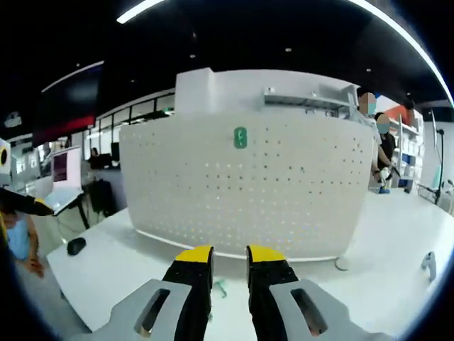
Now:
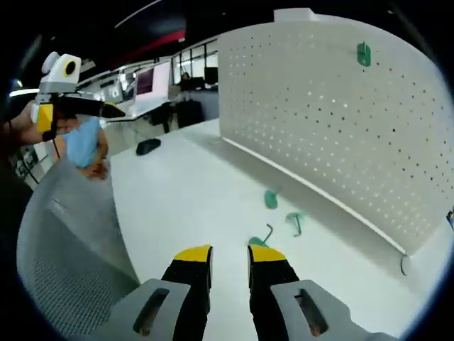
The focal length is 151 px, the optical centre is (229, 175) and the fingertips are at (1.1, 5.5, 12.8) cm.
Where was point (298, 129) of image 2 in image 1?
[198, 210]
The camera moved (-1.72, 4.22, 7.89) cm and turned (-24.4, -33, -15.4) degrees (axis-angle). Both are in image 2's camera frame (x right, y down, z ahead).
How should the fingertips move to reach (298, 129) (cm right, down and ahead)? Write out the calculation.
Same point in image 1: (198, 210)
Lens distortion: too large to triangulate
Depth by eye ≈ 28.9 cm
Right of the camera ≈ 14.7 cm
Down from the camera ≈ -9.9 cm
Offset = (right, down, depth) − fingertips = (14.7, -9.9, 28.9) − (1.1, 5.5, 12.8) = (13.6, -15.4, 16.1) cm
Between the fingers? no
